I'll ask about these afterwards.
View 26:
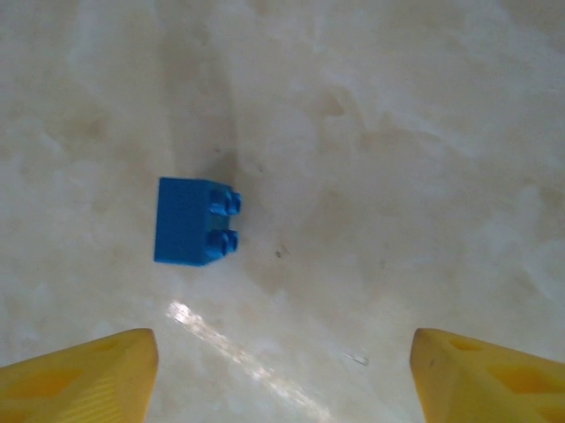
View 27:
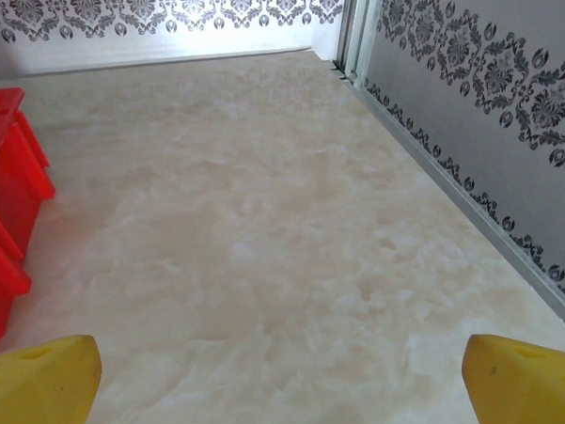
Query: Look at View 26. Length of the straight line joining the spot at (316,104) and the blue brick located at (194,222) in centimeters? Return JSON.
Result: {"value_cm": 7.3}
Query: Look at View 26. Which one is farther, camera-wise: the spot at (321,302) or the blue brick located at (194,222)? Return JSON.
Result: {"value": "spot at (321,302)"}
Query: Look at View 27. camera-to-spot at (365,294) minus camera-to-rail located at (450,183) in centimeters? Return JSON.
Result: {"value_cm": -16.4}
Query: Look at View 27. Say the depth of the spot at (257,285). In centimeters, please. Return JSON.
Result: {"value_cm": 24.9}
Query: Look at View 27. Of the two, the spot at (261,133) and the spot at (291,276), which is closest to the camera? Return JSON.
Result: {"value": "spot at (291,276)"}
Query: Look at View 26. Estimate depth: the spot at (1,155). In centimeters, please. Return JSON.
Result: {"value_cm": 17.0}
